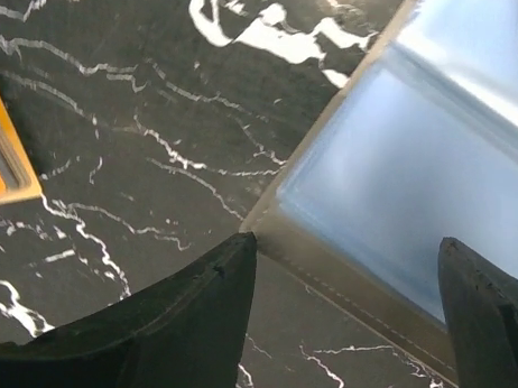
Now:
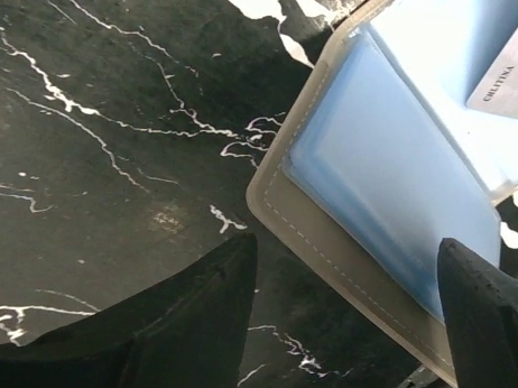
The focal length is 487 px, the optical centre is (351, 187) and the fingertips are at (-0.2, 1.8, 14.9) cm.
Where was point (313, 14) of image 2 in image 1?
[347, 44]
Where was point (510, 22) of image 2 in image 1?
out of view
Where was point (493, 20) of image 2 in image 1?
out of view
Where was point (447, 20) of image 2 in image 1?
[475, 15]
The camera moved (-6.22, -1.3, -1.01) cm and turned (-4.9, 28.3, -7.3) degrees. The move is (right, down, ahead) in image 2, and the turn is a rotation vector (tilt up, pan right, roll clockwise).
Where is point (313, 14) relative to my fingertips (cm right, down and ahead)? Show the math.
Same point in image 1: (347, 44)
Lens distortion: small
Without the rotation = (347, 44) rotated by (4.9, -28.3, 7.3) degrees = (106, -42)
Parallax in x = 106 - 313 = -207 px
Pixels from centre = 106 - 351 = -245 px
Depth = (focal length · move right - pixels from centre · move ahead) / parallax = (487 · (-6.22) - (-245) · (-1.01)) / (-207) = (-3029.14 - 247.45) / (-207) = -3276.59 / (-207) = 15.8 cm
Right of the camera = (x - centre x) · depth / focal length = (313 - 351) · 15.8 / 487 = -1.2 cm
Down from the camera = (y - centre y) · depth / focal length = (14 - 187) · 15.8 / 487 = -5.6 cm
From the fingertips = (right, down, depth) - fingertips = (-1.2, -5.6, 15.8) - (-0.2, 1.8, 14.9) = (-1.0, -7.4, 0.9) cm
If I closed now, would that point be between the fingertips? no
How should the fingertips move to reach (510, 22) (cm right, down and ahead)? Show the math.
Same point in image 1: out of view, so can't triangulate
Depth by eye ≈ 16.9 cm
Right of the camera = (x - centre x) · depth / focal length = (510 - 351) · 16.9 / 487 = 5.5 cm
Down from the camera = (y - centre y) · depth / focal length = (22 - 187) · 16.9 / 487 = -5.7 cm
From the fingertips = (right, down, depth) - fingertips = (5.5, -5.7, 16.9) - (-0.2, 1.8, 14.9) = (5.7, -7.5, 2.0) cm
If I closed now, would that point be between the fingertips? no
